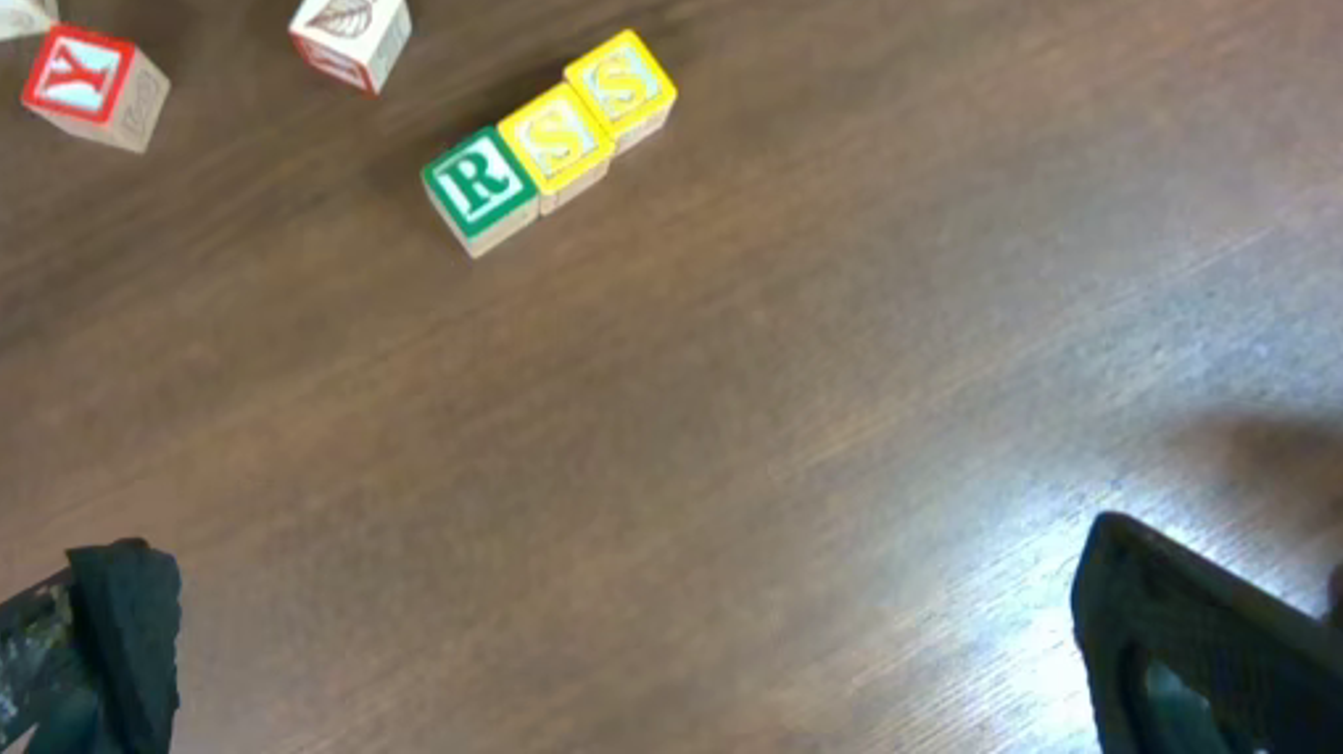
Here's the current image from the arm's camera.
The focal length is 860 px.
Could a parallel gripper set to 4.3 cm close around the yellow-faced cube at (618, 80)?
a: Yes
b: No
a
